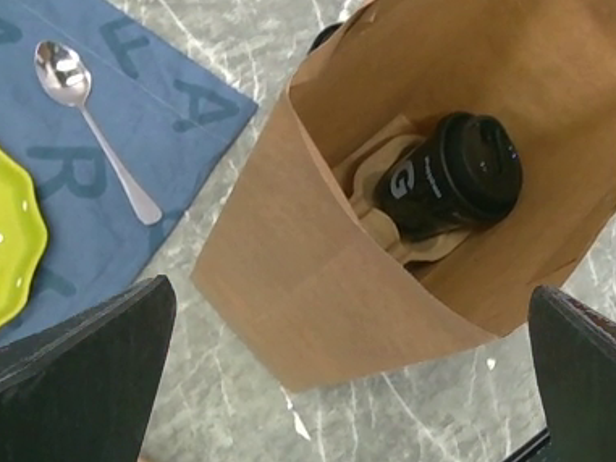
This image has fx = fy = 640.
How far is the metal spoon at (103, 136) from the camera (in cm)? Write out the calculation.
Physical span: about 17.1 cm
Edges: (41, 42), (159, 219)
Span in pixels = sqrt((159 - 41)^2 + (219 - 42)^2) = 213 px
Depth = focal length * physical span / span in pixels = 640 * 17.1 / 213 = 51.4 cm
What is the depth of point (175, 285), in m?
0.494
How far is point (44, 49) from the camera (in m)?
0.501
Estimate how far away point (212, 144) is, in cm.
53.8
